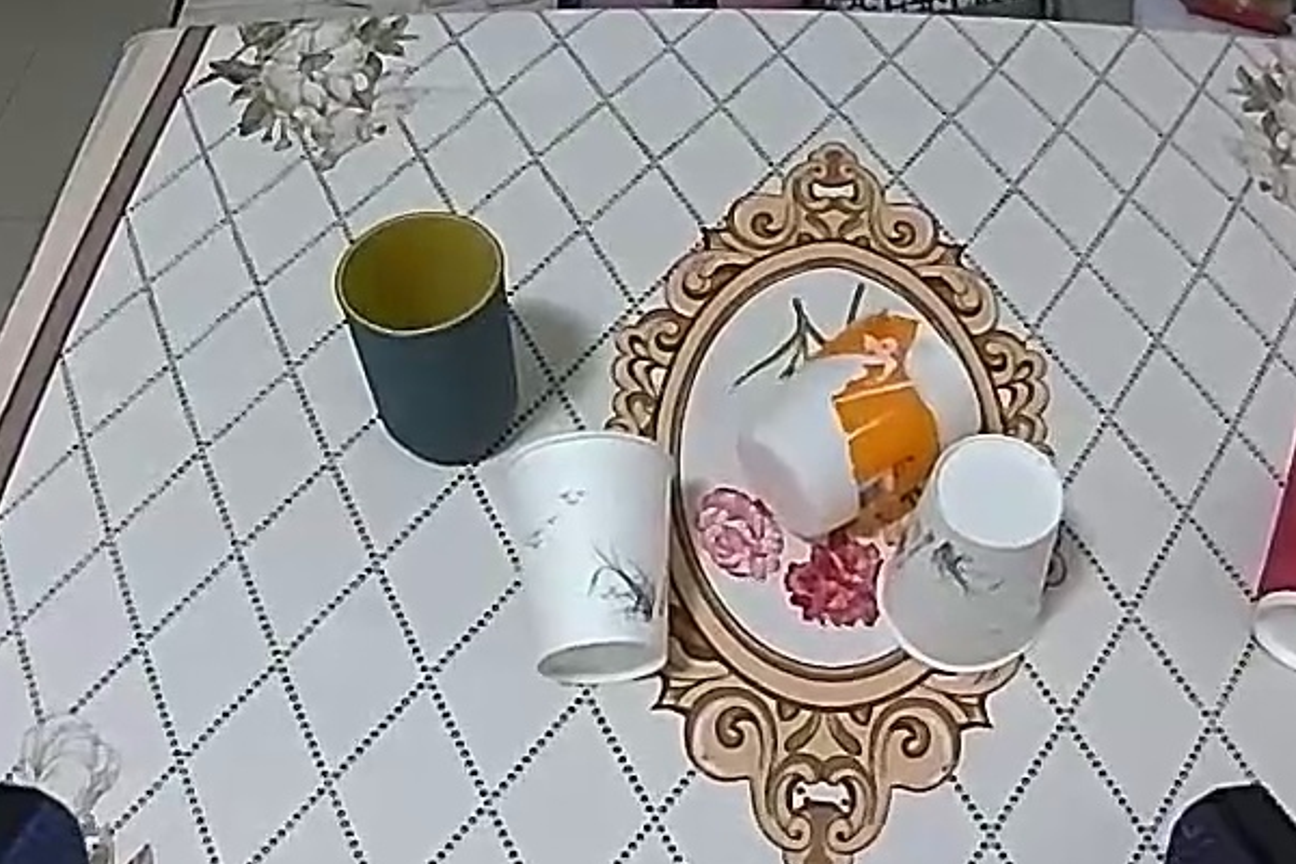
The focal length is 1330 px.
Question: Does the dark green cup near (x=424, y=338) appear somewhere other than right of the photo's centre? Format: JSON
Answer: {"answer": "yes"}

Question: If rows were numbered upward starting from the bottom edge, which of the white paper cup near (x=597, y=558) or the dark green cup near (x=424, y=338) would be in a lower-numbered row? Format: JSON
Answer: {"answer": "the white paper cup"}

